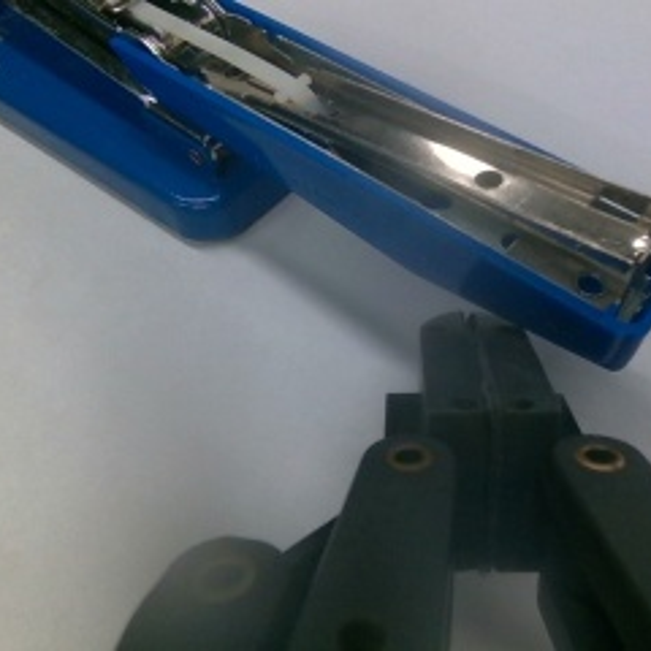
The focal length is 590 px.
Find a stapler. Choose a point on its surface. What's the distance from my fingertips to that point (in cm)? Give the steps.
Where the fingertips would meet: at (460, 359), depth ≈ 11.2 cm
Stapler: at (210, 112), depth ≈ 11.1 cm
Ahead = object depth - fingertip depth = 11.1 - 11.2 = -0.1 cm
Right of the fingertips ≈ -4.7 cm
Down from the fingertips ≈ -4.7 cm
Straight-line distance = sqrt(ahead^2 + right^2 + down^2) = sqrt((-0.1)^2 + (-4.7)^2 + (-4.7)^2) = 6.6 cm
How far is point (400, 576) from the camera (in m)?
0.05
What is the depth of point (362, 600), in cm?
4.8
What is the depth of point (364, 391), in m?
0.11
